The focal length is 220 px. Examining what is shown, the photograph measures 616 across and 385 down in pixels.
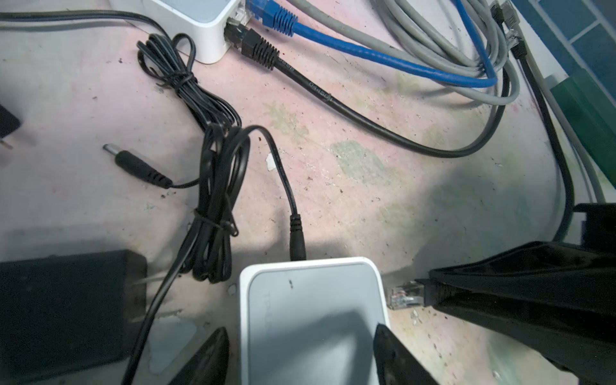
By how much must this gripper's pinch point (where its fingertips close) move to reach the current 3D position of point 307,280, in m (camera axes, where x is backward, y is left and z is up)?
(-0.004, -0.004, 0.021)

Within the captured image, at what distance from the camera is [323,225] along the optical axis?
134 millimetres

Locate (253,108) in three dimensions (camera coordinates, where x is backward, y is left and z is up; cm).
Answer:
(-14.3, 3.1, 6.3)

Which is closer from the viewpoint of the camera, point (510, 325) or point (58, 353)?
point (58, 353)

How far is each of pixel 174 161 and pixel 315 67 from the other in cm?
12.8

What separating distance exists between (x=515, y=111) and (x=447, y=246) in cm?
22.2

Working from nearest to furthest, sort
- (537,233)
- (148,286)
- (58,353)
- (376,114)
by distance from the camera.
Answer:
(58,353) → (148,286) → (376,114) → (537,233)

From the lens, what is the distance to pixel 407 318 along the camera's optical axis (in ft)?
0.44

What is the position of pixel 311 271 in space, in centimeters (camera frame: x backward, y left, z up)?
(-10.0, -0.5, -2.6)

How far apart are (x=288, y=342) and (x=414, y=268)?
0.10 metres

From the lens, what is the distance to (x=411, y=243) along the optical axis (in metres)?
0.15

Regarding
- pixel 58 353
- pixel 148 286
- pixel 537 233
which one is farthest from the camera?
pixel 537 233

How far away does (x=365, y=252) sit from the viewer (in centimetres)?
13.8

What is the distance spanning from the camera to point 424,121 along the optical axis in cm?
19.8

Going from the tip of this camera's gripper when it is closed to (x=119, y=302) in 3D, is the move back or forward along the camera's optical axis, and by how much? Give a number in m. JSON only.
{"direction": "back", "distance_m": 0.021}

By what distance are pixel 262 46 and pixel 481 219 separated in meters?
0.21

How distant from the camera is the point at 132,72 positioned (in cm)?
12.5

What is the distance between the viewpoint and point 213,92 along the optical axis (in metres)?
0.14

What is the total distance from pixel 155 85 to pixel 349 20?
18.6 cm

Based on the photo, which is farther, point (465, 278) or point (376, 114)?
point (376, 114)

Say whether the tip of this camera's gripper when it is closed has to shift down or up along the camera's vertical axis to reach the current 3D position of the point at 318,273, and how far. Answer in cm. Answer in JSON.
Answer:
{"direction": "up", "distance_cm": 2.3}

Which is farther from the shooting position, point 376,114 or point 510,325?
point 376,114

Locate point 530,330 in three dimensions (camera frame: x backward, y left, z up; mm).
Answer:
(-104, -112, -54)

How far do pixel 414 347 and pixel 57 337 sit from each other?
0.16m

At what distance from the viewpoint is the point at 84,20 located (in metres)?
0.12

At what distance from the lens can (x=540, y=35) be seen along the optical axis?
36.4cm

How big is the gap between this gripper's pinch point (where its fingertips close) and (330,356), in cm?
1.6
